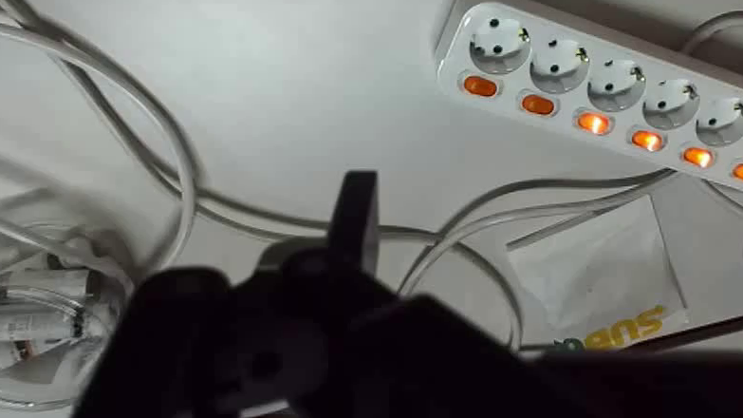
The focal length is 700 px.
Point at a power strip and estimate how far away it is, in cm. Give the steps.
Position in the image: (546, 68)
Endpoints: (632, 157), (670, 51)
Span in the image = √((670 - 632)² + (157 - 51)²) = 113 px
Real span ≈ 7.8 cm
Distance from the camera = focal length · real span / span in the image = 700 · 7.8 / 113 = 48.3 cm
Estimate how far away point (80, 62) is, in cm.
44.8
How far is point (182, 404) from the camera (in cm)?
8.5
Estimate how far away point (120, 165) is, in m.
0.501
